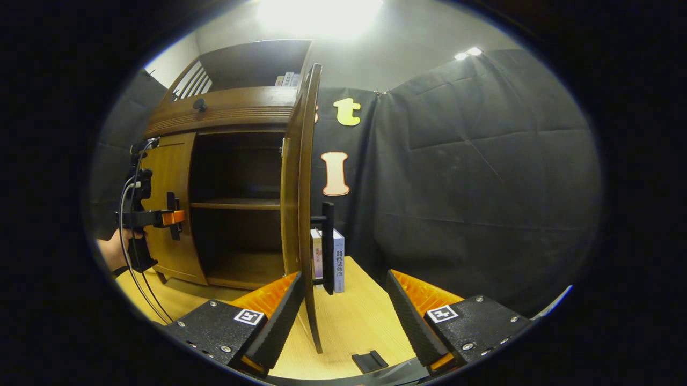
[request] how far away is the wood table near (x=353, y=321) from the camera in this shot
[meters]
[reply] 0.389m
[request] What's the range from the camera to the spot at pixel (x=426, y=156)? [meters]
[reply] 0.828m
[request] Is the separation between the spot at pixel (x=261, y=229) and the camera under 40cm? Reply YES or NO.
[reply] NO
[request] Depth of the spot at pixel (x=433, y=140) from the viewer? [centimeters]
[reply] 78.6cm
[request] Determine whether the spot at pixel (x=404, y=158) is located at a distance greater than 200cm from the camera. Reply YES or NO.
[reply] NO
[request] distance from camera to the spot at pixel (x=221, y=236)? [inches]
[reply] 24.7in
